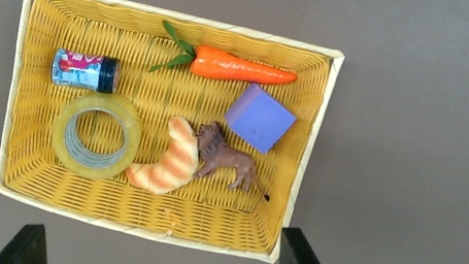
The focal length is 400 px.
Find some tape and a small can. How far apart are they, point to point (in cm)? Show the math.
Tape: pixel (91, 164), depth ≈ 52.4 cm
Small can: pixel (95, 73), depth ≈ 50.1 cm
Difference across the image ≈ 11.9 cm
Depth difference = 52.4 - 50.1 = 2.3 cm
Total distance = √(difference across the image² + depth difference²) = √(11.9² + 2.3²) = 12.1 cm
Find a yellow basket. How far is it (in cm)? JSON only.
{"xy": [203, 216], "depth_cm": 55.6}
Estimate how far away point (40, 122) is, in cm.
55.6
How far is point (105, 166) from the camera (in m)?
0.520
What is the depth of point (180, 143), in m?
0.536
